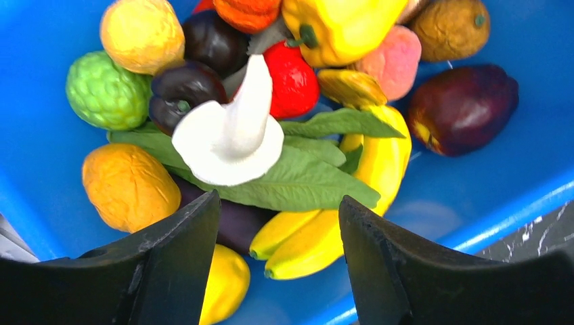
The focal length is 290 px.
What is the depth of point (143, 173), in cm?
23.2
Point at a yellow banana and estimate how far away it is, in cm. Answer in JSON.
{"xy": [309, 250], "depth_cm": 21.2}
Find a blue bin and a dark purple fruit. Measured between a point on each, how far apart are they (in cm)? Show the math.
Blue bin: at (473, 196), depth ~ 20.1 cm
Dark purple fruit: at (463, 105), depth ~ 21.7 cm
Difference in the image plane ~ 6.6 cm
Depth difference = 21.7 - 20.1 = 1.6 cm
Total distance = sqrt(difference in the image plane**2 + depth difference**2) = sqrt(6.6**2 + 1.6**2) = 6.8 cm
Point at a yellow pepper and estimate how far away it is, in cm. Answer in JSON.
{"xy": [340, 28], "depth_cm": 19.4}
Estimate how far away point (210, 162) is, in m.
0.214
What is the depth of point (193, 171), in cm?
21.9
